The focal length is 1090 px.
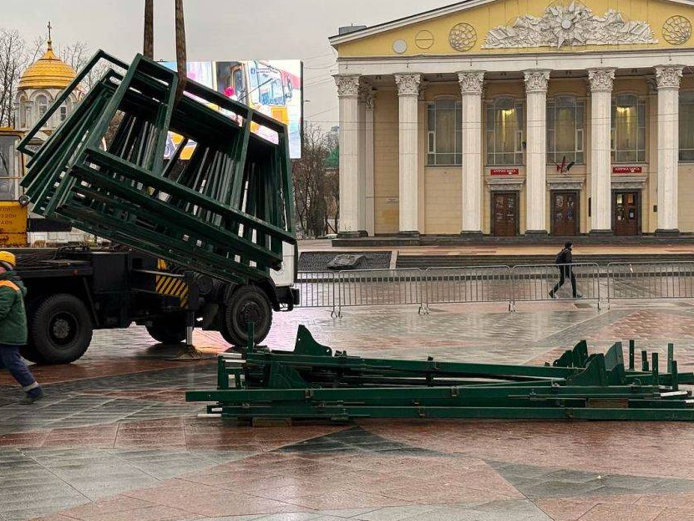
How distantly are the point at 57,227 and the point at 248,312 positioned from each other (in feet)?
11.2

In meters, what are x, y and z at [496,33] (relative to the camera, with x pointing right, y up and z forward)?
(8.29, 12.55, 60.67)

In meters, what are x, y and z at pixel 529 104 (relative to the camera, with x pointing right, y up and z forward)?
(10.03, 8.52, 60.12)

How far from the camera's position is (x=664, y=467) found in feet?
27.5

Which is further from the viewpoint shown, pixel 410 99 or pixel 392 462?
pixel 410 99

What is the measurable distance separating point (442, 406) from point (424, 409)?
185 mm

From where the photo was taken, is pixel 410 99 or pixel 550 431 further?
pixel 410 99

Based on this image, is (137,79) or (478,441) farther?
(137,79)

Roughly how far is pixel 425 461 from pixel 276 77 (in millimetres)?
47589

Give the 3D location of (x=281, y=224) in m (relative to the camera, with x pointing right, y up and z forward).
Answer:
(-0.84, 0.46, 14.07)

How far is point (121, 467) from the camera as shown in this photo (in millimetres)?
8467

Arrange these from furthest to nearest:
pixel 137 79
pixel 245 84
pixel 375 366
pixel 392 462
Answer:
pixel 245 84 > pixel 137 79 > pixel 375 366 > pixel 392 462

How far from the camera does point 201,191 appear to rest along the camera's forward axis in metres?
15.0

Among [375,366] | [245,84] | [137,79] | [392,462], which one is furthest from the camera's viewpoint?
[245,84]

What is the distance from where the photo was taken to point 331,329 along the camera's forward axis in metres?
21.8

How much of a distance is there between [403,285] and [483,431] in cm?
1860

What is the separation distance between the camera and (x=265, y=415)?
9.97 metres

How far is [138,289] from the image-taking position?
645 inches

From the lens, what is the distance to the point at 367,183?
64.8m

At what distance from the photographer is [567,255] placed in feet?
101

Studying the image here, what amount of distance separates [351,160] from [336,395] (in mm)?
52218

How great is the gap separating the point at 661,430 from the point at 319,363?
325 cm

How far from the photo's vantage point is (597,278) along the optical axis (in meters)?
28.4
